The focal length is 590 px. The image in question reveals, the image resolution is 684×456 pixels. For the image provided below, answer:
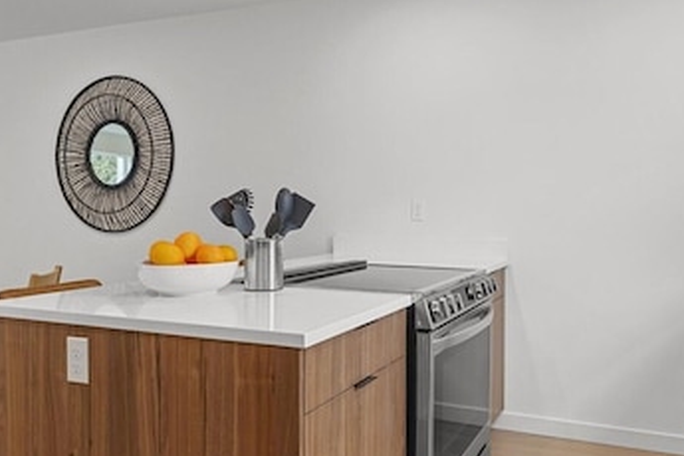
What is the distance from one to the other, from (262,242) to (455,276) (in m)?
0.82

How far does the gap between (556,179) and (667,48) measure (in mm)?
794

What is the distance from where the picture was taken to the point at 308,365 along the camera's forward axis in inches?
51.5

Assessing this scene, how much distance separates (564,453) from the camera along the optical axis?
8.71ft

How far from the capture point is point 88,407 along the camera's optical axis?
1.54 metres

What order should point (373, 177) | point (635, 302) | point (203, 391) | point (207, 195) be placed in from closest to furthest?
point (203, 391), point (635, 302), point (373, 177), point (207, 195)

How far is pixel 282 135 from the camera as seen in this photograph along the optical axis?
3.62m

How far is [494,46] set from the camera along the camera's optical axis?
2.93m

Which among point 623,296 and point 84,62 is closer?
point 623,296

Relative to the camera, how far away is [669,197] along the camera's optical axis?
2.56 metres

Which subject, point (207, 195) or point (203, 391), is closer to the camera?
point (203, 391)

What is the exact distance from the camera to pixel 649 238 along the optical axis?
103 inches

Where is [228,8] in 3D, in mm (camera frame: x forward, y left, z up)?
(3780, 681, 1370)

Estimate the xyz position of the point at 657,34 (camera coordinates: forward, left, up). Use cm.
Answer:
(256, -148, 91)

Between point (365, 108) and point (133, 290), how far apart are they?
1842 millimetres

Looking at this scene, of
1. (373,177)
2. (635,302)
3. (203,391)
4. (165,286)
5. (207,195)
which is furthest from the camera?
(207,195)

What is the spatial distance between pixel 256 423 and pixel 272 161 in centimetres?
248

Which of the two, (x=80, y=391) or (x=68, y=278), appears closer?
(x=80, y=391)

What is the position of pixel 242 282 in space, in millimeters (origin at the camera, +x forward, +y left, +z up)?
(2062, 319, -181)

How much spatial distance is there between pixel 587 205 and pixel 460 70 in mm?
964

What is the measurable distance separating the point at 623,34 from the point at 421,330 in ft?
6.13

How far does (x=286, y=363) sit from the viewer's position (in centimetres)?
130

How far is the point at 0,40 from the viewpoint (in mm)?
4744
